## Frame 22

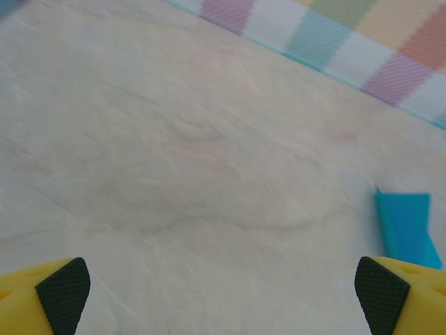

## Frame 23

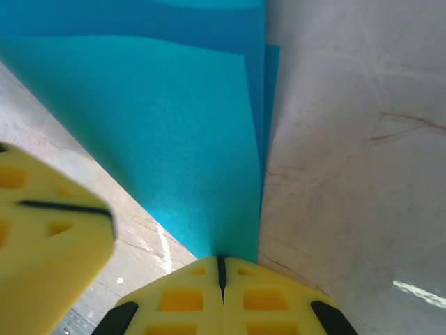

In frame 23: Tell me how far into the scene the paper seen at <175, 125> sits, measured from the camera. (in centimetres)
7.0
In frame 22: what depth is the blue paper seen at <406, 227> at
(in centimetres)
34.4
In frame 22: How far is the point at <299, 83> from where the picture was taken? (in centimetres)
47.9
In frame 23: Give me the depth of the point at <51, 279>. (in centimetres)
6.1
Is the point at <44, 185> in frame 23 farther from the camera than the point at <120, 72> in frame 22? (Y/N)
N
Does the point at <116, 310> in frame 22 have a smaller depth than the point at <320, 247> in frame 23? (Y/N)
N
